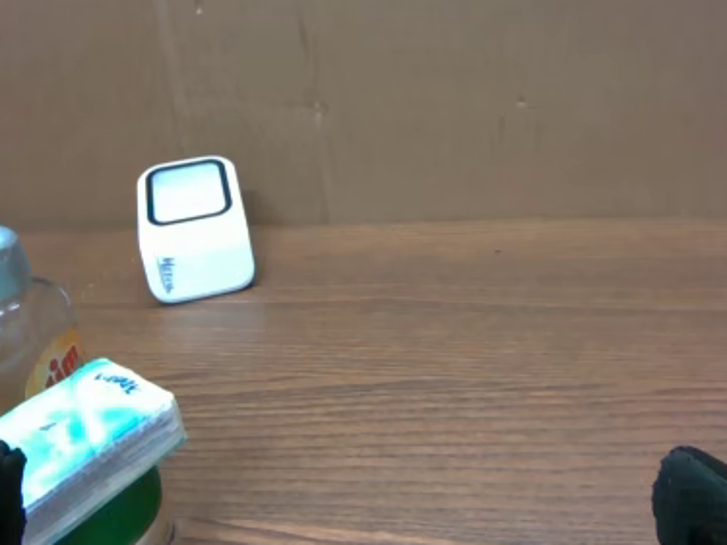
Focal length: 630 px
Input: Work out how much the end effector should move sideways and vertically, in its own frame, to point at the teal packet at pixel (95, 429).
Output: 94 millimetres left, then 84 millimetres down.
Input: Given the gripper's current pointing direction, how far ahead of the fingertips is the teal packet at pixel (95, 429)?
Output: Approximately 106 millimetres.
